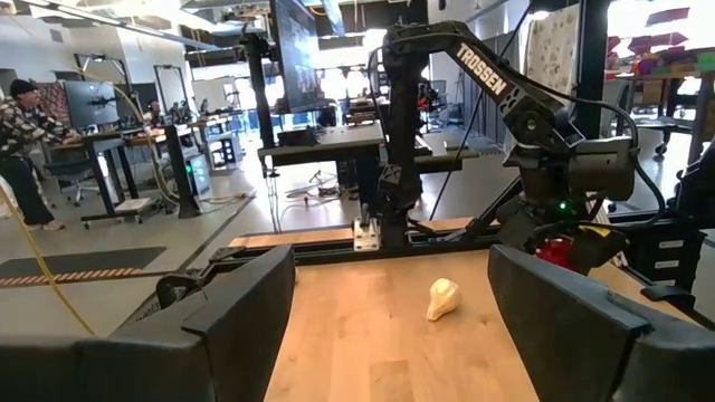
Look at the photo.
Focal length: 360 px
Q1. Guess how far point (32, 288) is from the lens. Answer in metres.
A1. 2.594

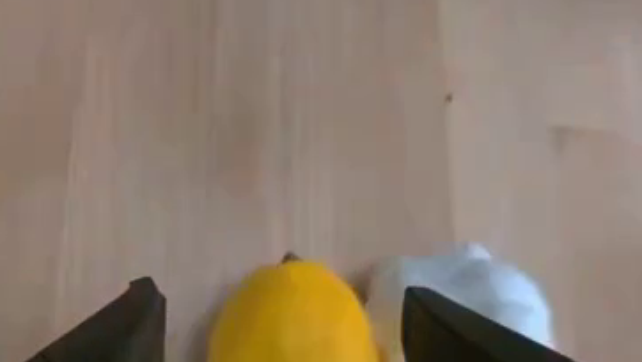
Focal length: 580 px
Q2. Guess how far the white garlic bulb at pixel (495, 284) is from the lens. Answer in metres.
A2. 0.170

